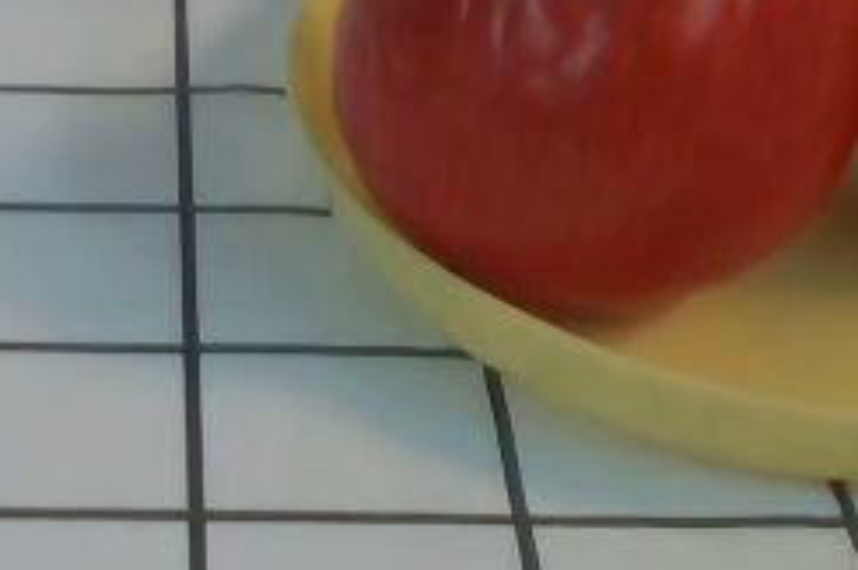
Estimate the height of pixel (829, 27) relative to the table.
Approximately 0.061 metres
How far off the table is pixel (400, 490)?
Approximately 0.000 metres
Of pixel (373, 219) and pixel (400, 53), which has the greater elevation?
Pixel (400, 53)
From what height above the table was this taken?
Approximately 0.213 metres
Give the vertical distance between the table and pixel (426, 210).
Approximately 0.029 metres
